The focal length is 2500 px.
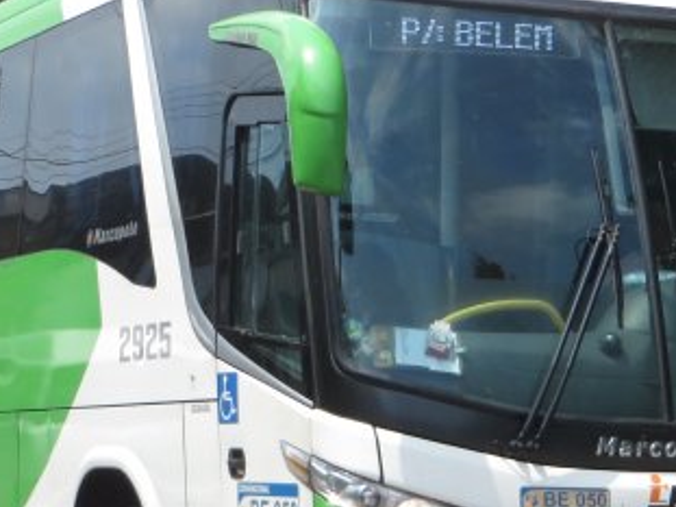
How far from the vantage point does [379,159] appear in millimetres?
9492

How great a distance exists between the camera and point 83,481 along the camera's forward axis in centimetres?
1147

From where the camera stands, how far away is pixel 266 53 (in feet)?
32.0

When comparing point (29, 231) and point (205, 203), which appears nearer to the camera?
point (205, 203)

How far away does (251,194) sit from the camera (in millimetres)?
9928

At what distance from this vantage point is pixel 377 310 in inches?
367

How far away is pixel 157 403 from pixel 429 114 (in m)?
1.92

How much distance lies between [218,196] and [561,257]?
1.51 meters

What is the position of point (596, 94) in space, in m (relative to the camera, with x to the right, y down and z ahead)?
(1.02, -0.62, 9.84)

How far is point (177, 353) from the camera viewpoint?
10440 millimetres

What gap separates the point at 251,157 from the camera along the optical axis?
9.97m

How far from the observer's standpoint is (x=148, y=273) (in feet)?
35.3

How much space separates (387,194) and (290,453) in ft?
3.43

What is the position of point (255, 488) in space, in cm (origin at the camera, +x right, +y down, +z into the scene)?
(-32, 91, 972)

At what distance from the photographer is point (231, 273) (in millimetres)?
10032

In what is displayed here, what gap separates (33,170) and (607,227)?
150 inches

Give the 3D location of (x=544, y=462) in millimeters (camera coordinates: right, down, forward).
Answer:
(762, 770, 9205)

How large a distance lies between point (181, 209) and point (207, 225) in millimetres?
280

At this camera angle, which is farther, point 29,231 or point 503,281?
point 29,231

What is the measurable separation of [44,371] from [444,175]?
10.4 ft

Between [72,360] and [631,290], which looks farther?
[72,360]
